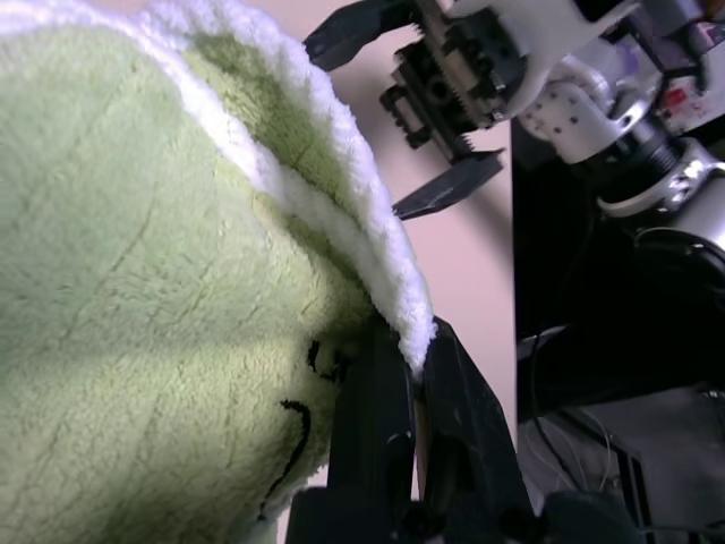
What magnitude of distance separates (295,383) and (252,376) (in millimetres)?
10

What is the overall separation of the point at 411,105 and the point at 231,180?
160 mm

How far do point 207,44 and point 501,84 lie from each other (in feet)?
0.480

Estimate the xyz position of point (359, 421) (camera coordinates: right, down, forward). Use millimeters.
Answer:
(0, 25, 77)

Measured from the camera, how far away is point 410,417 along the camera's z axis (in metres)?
0.077

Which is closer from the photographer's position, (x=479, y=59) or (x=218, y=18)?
(x=218, y=18)

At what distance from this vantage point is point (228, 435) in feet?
0.320

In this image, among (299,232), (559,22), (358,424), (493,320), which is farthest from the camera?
(493,320)

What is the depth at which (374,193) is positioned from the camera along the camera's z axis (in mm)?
101

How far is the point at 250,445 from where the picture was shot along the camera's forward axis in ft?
0.324

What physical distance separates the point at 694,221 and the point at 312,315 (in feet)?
0.976

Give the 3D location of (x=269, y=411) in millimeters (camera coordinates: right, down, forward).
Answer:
(-21, 31, 102)

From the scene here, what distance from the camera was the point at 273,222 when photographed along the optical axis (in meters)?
0.108

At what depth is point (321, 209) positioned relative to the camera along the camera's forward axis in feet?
0.352

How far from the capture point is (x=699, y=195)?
29.4 centimetres

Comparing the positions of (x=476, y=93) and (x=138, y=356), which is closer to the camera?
(x=138, y=356)

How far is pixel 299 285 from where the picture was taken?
108 mm

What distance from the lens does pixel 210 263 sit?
0.099 metres

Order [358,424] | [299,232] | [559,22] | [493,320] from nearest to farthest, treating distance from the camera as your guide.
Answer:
[358,424] → [299,232] → [559,22] → [493,320]

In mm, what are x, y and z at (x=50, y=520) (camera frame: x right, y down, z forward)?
(-57, 45, 82)

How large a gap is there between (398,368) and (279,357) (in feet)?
0.108

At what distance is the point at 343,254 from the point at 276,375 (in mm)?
33

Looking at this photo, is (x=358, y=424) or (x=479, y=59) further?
(x=479, y=59)
